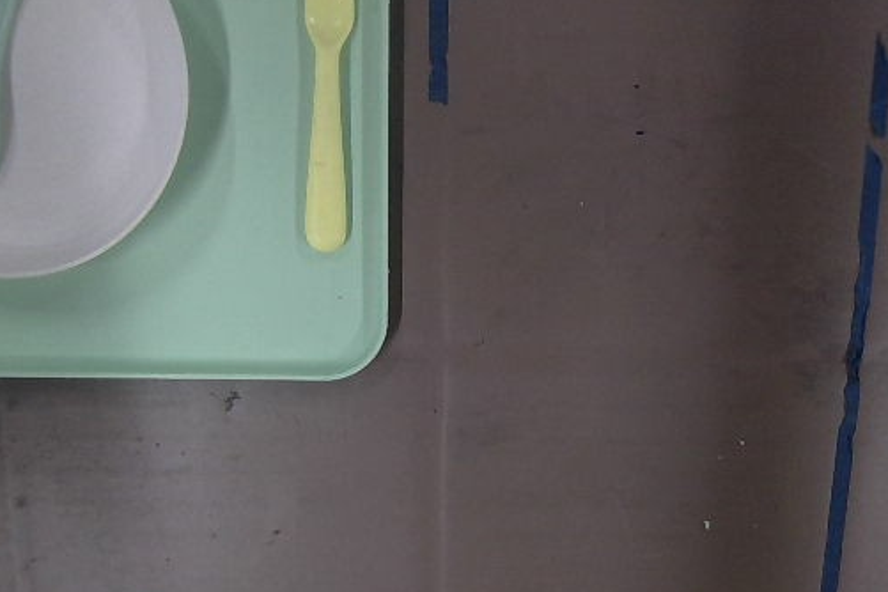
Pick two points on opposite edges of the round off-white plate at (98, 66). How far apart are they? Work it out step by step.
True span ≈ 13.4 cm
Edge pixels: (20, 15), (20, 275)
Span in the image = 275 - 15 = 260 px
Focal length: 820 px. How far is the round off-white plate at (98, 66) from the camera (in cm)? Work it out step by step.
Depth = focal length × true span / span in the image = 820 × 13.4 / 260 = 42.3 cm
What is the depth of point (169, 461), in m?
0.472
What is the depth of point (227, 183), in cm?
44.2
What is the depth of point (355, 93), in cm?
43.4
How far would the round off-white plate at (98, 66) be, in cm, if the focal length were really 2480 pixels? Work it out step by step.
Depth = focal length × true span / span in the image = 2480 × 13.4 / 260 = 127.8 cm
